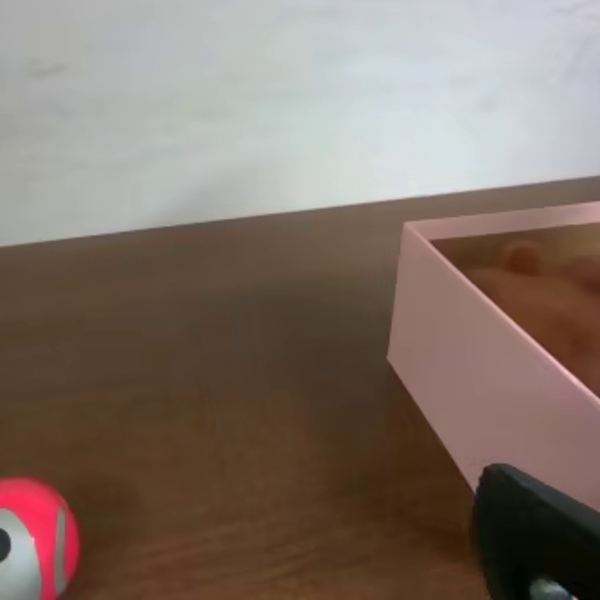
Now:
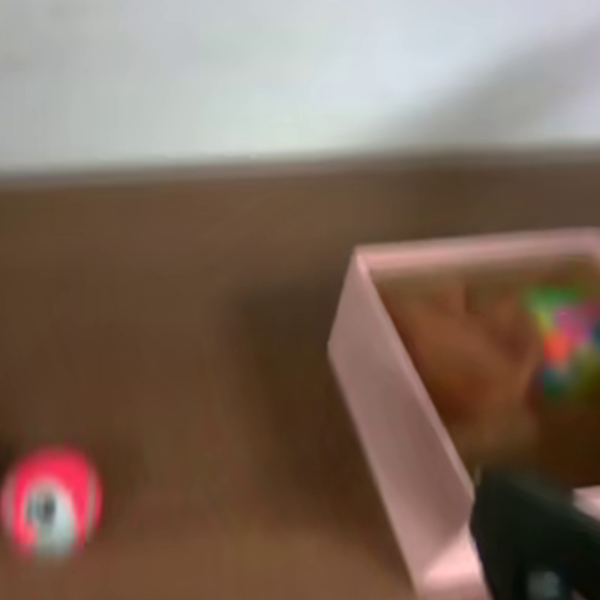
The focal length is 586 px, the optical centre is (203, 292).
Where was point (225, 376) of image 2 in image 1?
[234, 406]
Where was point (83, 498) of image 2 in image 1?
[49, 530]
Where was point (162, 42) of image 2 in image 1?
[143, 98]
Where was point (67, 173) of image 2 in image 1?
[54, 243]
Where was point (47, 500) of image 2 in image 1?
out of view
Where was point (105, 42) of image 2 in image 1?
[86, 102]
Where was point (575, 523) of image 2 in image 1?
on the gripper
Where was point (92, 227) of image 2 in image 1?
[79, 284]
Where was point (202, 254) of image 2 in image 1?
[199, 296]
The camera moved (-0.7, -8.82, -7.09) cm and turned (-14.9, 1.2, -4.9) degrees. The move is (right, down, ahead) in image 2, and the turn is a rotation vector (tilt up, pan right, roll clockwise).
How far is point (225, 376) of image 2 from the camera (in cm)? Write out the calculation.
Match in image 1: (234, 406)
Lens distortion: small
Corrected for the turn = (234, 406) rotated by (14.9, -1.2, 4.9) degrees = (218, 254)
Disparity in y = 254 - 376 = -122 px
Pixels from centre = 254 - 292 = -38 px
Depth = (focal length * move down - pixels from centre * move ahead) / disparity = (586 * (-8.82) - (-38) * (-7.09)) / (-122) = (-5168.52 - 269.42) / (-122) = -5437.94 / (-122) = 44.6 cm
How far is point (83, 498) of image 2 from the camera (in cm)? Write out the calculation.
Match in image 1: (49, 530)
Lens distortion: small
Corrected for the turn = (49, 530) rotated by (14.9, -1.2, 4.9) degrees = (34, 354)
Disparity in y = 354 - 498 = -144 px
Pixels from centre = 354 - 292 = 62 px
Depth = (focal length * move down - pixels from centre * move ahead) / disparity = (586 * (-8.82) - 62 * (-7.09)) / (-144) = (-5168.52 - (-439.58)) / (-144) = -4728.94 / (-144) = 32.8 cm
